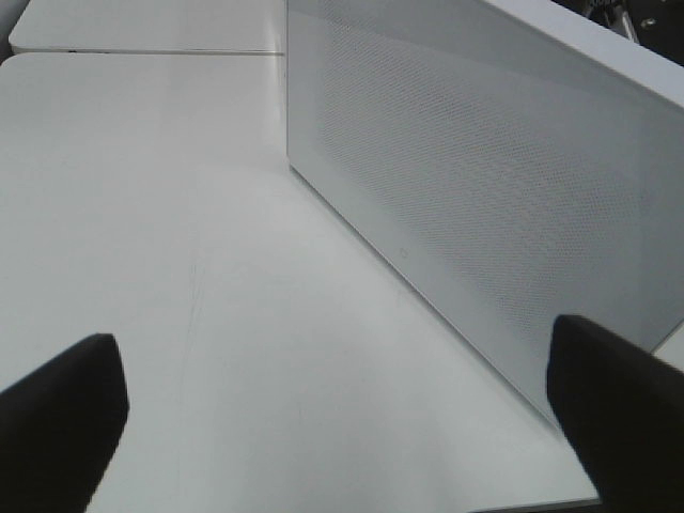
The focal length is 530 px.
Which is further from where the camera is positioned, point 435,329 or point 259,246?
point 259,246

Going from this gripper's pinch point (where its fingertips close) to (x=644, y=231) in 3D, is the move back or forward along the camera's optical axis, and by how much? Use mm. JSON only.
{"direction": "forward", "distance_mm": 135}

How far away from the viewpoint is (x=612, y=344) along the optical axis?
0.10 meters

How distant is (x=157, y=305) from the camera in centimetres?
43.3

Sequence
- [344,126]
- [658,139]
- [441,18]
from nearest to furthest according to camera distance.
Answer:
[658,139], [441,18], [344,126]

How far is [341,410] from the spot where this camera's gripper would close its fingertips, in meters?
0.28

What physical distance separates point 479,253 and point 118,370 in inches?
11.17

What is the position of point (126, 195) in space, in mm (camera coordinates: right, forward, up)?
(-207, 514, 37)

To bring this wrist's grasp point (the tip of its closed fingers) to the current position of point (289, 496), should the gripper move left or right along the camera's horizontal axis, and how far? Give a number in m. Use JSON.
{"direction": "left", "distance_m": 0.033}

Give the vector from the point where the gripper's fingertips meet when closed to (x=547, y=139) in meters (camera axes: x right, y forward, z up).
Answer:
(0.109, 0.158, 0.081)

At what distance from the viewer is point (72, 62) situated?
0.66 m

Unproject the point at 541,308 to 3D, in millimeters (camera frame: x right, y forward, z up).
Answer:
(128, 336, -48)

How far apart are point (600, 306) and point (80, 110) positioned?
55.7cm

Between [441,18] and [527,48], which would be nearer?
[527,48]

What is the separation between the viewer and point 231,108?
0.62 meters

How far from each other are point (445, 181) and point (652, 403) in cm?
28.0

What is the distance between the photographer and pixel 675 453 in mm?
81

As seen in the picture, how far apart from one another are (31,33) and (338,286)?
55.1 cm

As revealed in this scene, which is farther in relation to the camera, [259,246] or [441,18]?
[259,246]

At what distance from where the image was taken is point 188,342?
41.3cm

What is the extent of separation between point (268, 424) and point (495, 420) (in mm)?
164

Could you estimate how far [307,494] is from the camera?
13.63 inches

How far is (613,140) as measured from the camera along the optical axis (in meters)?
0.25

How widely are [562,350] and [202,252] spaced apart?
0.40 m

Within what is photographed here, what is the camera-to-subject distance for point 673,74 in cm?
23.3

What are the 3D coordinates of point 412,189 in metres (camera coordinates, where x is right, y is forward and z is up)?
(0.054, 0.393, 0.032)

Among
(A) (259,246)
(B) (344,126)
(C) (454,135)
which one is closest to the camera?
(C) (454,135)
